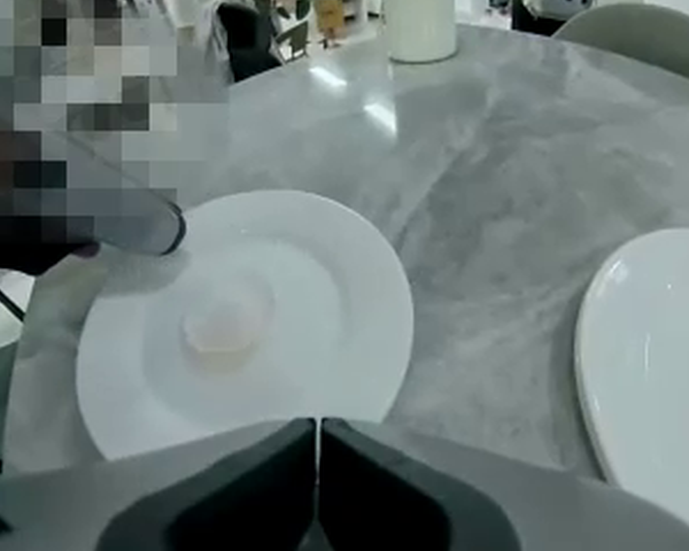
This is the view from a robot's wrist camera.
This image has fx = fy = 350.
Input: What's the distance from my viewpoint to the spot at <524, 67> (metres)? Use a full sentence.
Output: Relative to the camera, the spot at <524, 67> sits at a depth of 0.320 metres.
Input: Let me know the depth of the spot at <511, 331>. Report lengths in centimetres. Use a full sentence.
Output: From where the picture was taken, the spot at <511, 331> is about 13.6 centimetres away.
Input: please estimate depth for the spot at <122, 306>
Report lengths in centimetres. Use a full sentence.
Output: The spot at <122, 306> appears at a camera distance of 15.6 centimetres.
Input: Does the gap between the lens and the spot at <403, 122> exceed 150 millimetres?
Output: yes
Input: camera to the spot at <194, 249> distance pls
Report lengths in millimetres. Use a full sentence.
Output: The z-distance from the camera to the spot at <194, 249> is 178 millimetres.
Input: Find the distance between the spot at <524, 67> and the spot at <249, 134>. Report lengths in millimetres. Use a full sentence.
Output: The spot at <524, 67> and the spot at <249, 134> are 305 millimetres apart.
